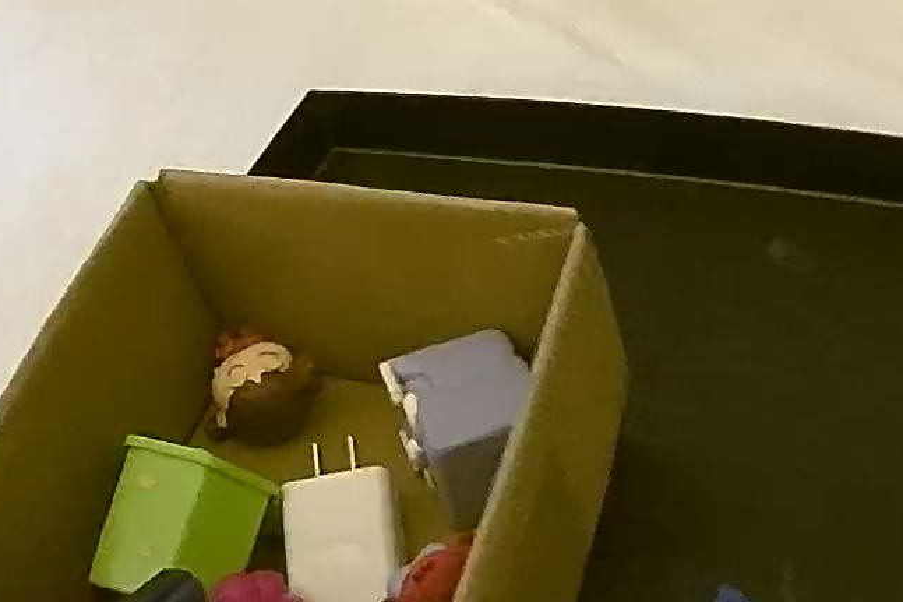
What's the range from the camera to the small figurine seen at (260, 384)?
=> 35.3 cm
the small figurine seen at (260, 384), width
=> 3.6 cm
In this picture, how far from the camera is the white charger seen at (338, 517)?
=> 32.2 cm
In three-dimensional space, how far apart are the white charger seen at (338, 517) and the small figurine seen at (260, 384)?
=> 5.9 cm
